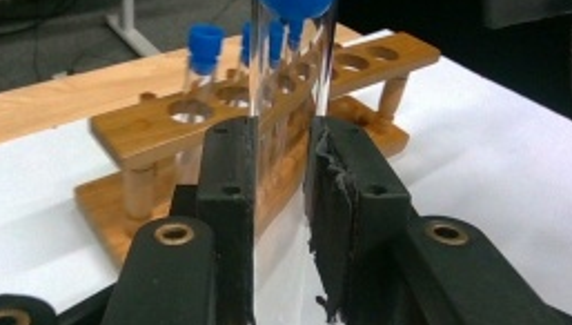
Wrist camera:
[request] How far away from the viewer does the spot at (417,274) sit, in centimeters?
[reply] about 6.3 centimeters
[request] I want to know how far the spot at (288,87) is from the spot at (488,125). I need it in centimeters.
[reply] about 41.1 centimeters
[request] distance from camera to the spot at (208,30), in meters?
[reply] about 0.220 meters
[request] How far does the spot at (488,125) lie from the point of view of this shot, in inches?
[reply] about 17.5 inches
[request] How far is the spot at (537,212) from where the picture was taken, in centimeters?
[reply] about 36.2 centimeters
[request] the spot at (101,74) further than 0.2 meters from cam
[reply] yes
